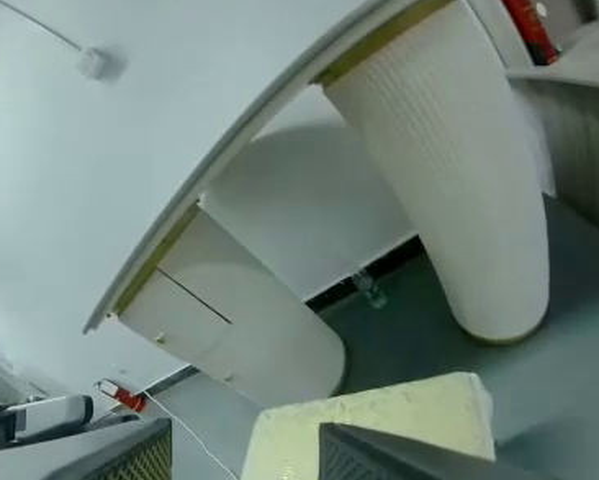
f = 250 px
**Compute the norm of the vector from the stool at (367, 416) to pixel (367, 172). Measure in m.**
about 0.752 m

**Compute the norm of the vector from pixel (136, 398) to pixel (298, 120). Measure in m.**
about 2.283 m

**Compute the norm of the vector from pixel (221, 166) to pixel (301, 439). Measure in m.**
about 0.406 m

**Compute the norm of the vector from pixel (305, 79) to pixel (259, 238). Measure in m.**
about 0.704 m

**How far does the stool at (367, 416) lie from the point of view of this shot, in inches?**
about 10.2 in

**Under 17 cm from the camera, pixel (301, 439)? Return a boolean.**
false

